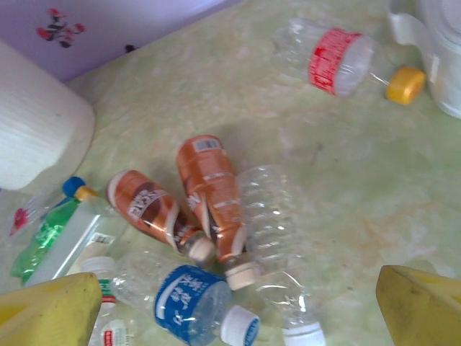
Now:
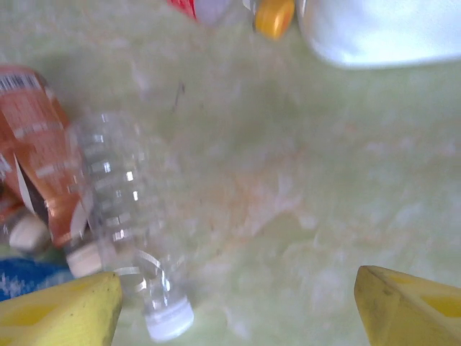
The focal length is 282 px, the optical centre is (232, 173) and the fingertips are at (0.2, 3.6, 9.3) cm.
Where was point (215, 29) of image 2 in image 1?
[349, 99]
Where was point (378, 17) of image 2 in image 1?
out of view
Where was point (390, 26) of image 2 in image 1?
out of view
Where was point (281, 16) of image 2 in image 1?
[411, 87]
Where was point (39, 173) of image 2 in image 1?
[216, 206]
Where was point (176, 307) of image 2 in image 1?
[310, 329]
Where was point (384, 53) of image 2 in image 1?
out of view
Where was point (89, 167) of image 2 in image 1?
[248, 204]
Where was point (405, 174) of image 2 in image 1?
out of view
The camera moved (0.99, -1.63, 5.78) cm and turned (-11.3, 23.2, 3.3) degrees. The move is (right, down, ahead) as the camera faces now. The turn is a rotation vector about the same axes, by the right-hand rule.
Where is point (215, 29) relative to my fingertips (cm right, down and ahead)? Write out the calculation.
Same point in image 1: (349, 99)
Lens distortion: small, but the point shifts too little to triangulate reliably
Estimated depth ~ 24.8 cm
Right of the camera = (x - centre x) * depth / focal length = (215 - 232) * 24.8 / 282 = -1.5 cm
Down from the camera = (y - centre y) * depth / focal length = (29 - 173) * 24.8 / 282 = -12.7 cm
Offset = (right, down, depth) - fingertips = (-1.5, -12.7, 24.8) - (0.2, 3.6, 9.3) = (-1.7, -16.3, 15.5) cm
If I closed now, would that point be between the fingertips? no
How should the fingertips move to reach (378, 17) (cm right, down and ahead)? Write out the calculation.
Same point in image 1: out of view, so can't triangulate
Estimated depth ~ 16.8 cm
Right of the camera = (x - centre x) * depth / focal length = (378 - 232) * 16.8 / 282 = 8.7 cm
Down from the camera = (y - centre y) * depth / focal length = (17 - 173) * 16.8 / 282 = -9.3 cm
Offset = (right, down, depth) - fingertips = (8.7, -9.3, 16.8) - (0.2, 3.6, 9.3) = (8.5, -12.9, 7.5) cm
If I closed now, would that point be between the fingertips? no
